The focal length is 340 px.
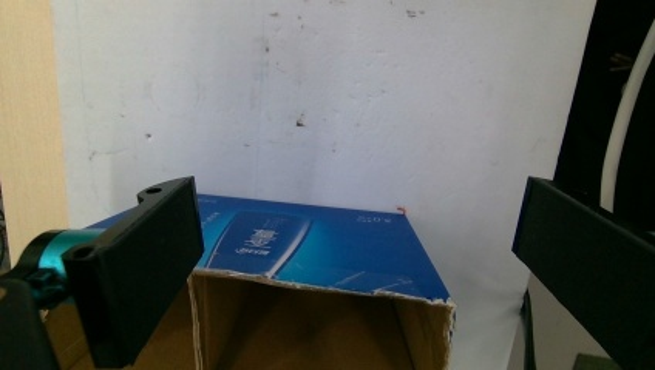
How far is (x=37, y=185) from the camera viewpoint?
37.6cm

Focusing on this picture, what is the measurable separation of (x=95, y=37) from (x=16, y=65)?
0.339 ft

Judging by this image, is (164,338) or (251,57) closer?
(164,338)

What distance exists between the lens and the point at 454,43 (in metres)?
0.312

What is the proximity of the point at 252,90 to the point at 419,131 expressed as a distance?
0.552 feet

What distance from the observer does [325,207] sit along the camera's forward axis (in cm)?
34.7

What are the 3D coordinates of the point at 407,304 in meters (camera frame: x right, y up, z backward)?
(0.070, -0.106, -0.295)

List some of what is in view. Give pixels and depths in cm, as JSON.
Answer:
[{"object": "box", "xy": [309, 248], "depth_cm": 23.5}]

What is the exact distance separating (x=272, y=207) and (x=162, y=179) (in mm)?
123

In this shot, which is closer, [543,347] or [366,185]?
[366,185]

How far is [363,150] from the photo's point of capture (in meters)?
0.336

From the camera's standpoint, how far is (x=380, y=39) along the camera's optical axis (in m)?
0.313

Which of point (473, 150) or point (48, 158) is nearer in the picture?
point (473, 150)

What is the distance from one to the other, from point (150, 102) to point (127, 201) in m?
0.109

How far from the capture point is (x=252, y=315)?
30.5 centimetres

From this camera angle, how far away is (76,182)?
1.161 feet

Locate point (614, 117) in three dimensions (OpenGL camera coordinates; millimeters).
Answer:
(330, 78, -383)

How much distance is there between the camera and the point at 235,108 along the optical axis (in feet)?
1.087
